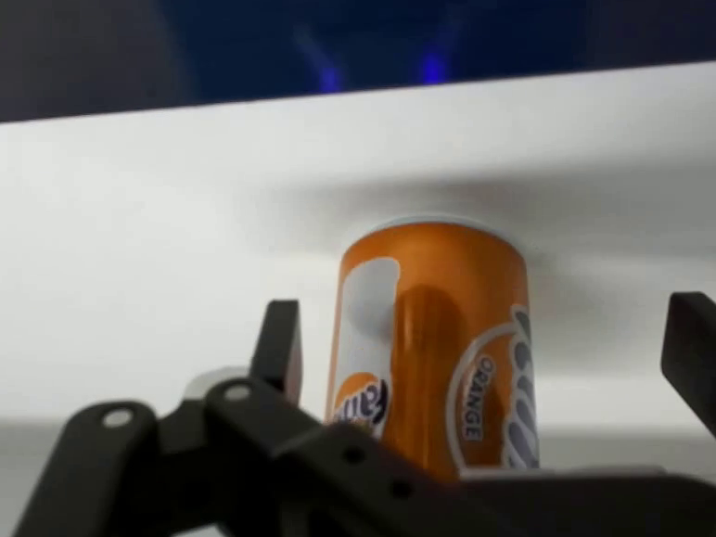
Prompt: Tell me the distance from the viewpoint to the point at [239, 275]. Use a full sentence.
Response: In this image, the depth of the point at [239, 275] is roughly 23.2 cm.

Prompt: Give me the depth of the can at [428, 327]. Use a full sentence.
Response: Measured from the camera, the can at [428, 327] is 17.2 cm away.

Prompt: Which one's nearer, the point at [119, 364] or the point at [375, 164]? Use a full sentence.
Response: From the camera's viewpoint, the closer of the point at [119, 364] and the point at [375, 164] is the point at [375, 164].

Prompt: The point at [400, 185] or the point at [14, 499], farther from camera? Use a full sentence.
Response: Given the point at [400, 185] and the point at [14, 499], the farther one from the lens is the point at [14, 499].

